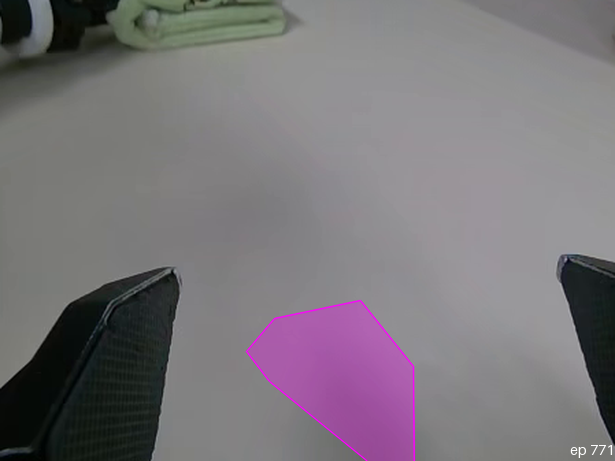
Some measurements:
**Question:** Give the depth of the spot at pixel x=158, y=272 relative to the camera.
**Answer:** 3.7 inches

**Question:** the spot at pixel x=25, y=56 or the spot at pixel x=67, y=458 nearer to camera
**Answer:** The spot at pixel x=67, y=458

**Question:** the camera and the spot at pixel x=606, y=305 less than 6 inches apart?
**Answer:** Yes

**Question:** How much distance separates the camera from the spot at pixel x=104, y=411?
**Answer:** 2.6 inches

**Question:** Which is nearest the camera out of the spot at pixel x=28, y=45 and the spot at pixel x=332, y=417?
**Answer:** The spot at pixel x=332, y=417

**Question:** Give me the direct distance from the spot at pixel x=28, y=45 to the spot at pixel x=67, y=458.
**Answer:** 16.3 inches

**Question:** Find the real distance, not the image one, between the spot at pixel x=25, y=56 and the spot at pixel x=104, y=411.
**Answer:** 16.3 inches

